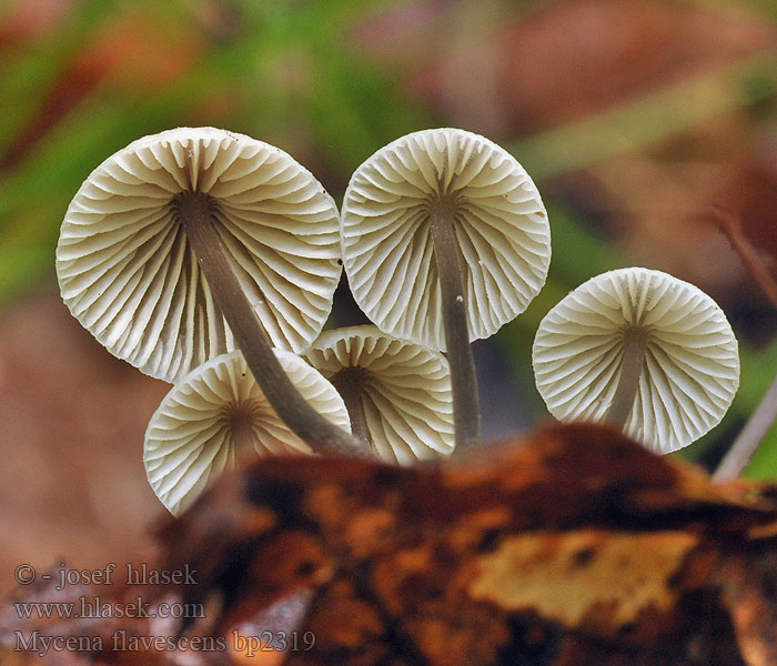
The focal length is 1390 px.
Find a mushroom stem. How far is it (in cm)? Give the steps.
Position in the image: (255, 334)
Edge pixels: (178, 197), (324, 452)
Apparent size = sqrt((324 - 178)^2 + (452 - 197)^2) = 294 px
Actual size: about 1.5 cm
Distance = focal length * actual size / apparent size = 1390 * 1.5 / 294 = 7.1 cm
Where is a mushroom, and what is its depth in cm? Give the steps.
Position in the image: (203, 259)
Edge pixels: (86, 181), (354, 441)
Apparent size = sqrt((354 - 86)^2 + (441 - 181)^2) = 373 px
Actual size: about 2.0 cm
Distance = focal length * actual size / apparent size = 1390 * 2.0 / 373 = 7.5 cm
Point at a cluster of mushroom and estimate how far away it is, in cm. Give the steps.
Position in the image: (412, 266)
Edge pixels: (57, 266), (734, 350)
Apparent size = sqrt((734 - 57)^2 + (350 - 266)^2) = 682 px
Actual size: about 3.7 cm
Distance = focal length * actual size / apparent size = 1390 * 3.7 / 682 = 7.5 cm
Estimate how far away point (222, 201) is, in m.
0.08
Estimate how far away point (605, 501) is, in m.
0.06
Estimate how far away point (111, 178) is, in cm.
7.0
